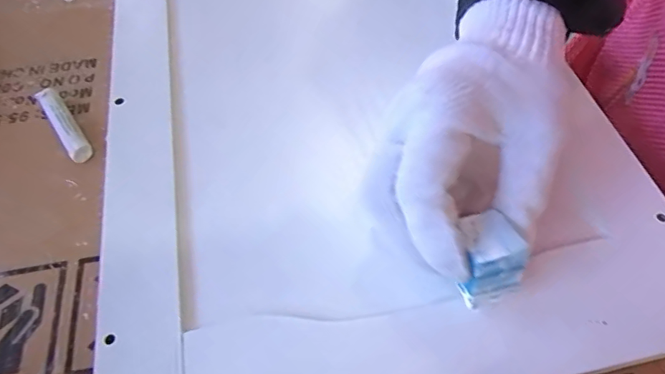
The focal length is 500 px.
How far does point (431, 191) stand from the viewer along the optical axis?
0.209 meters

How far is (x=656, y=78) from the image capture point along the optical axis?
33.5cm

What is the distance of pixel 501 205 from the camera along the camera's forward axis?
0.749 feet

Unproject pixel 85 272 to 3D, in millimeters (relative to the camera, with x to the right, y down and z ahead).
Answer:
(-131, 45, 264)

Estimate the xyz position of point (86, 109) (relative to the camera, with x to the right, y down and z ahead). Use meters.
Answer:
(-0.167, -0.052, 0.339)

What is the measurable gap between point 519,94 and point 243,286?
160 millimetres

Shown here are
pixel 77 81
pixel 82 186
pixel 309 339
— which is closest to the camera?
pixel 309 339

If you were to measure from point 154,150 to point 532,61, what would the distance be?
0.722ft

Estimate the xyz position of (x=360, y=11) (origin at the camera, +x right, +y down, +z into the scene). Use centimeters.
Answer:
(2.2, -14.2, 40.2)

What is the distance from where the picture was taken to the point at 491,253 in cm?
21.1

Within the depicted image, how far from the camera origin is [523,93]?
0.225 m

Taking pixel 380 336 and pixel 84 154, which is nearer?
pixel 380 336

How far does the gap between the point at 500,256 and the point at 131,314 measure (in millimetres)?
173

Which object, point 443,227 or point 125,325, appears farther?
point 125,325

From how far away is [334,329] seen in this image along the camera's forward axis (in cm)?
23.4

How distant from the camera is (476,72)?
22.2cm

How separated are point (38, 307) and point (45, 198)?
2.67 inches

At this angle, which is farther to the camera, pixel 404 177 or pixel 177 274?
pixel 177 274

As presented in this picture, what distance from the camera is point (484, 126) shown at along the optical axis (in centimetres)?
22.2

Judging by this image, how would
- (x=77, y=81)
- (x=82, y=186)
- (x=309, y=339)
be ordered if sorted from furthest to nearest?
(x=77, y=81), (x=82, y=186), (x=309, y=339)

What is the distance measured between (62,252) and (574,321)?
264mm

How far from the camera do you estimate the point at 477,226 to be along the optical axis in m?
0.224

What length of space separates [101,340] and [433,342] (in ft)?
0.506
